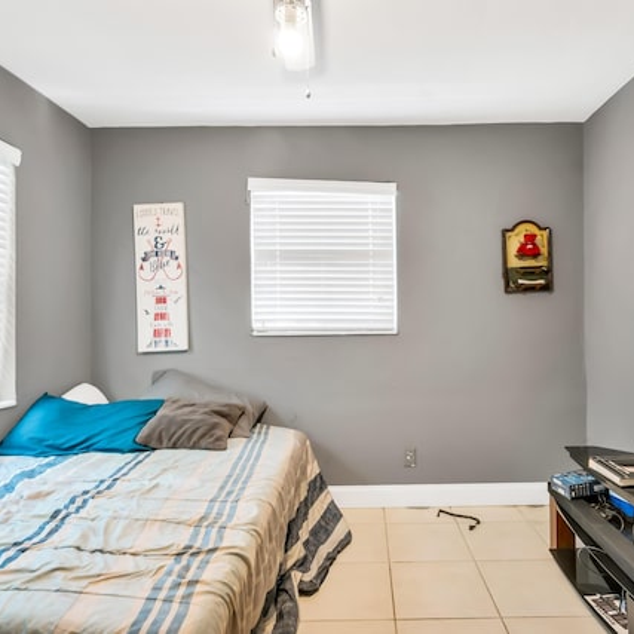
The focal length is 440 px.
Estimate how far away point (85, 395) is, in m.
2.797
